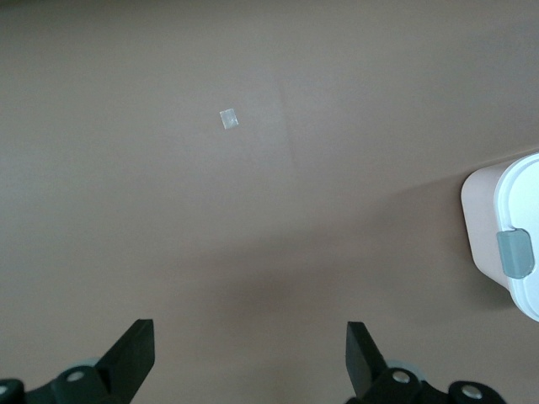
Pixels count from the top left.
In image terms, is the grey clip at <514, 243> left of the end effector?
no
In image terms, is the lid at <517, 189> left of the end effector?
no
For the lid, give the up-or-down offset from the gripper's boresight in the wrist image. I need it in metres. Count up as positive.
+0.060
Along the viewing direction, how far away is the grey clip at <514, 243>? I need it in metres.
0.421
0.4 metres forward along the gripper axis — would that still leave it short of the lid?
no
